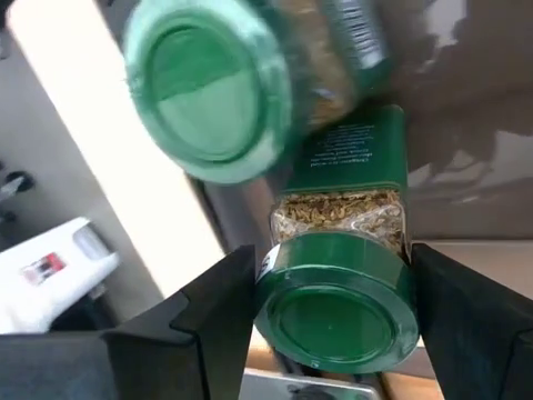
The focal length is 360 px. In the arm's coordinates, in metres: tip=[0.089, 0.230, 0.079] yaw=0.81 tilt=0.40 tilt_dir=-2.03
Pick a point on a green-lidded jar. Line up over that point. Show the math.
Green-lidded jar: pixel (338, 290)
Spot straight below the gripper: (329, 266)
Offset right in the picture ≈ 0.009 m
Offset up in the picture ≈ 0.011 m (measured in the arm's xy plane; from this camera angle, the point appears below the landing spot)
Picture right, in the arm's axes = (cos(yaw), sin(yaw)) = (cos(0.81), sin(0.81)) = (0.689, 0.724)
Picture up, in the arm's axes = (-sin(yaw), cos(yaw)) = (-0.724, 0.689)
Move = offset right × picture right + offset up × picture up = 0.009 × (0.689, 0.724) + 0.011 × (-0.724, 0.689) = (-0.002, 0.014) m
Goal = tip + move = (0.089, 0.230) + (-0.002, 0.014) = (0.087, 0.244) m
Length of the move = √((-0.002)² + 0.014²) = 0.014 m
Already lined up (within 0.02 m)? 0.014 < 0.02, so yes
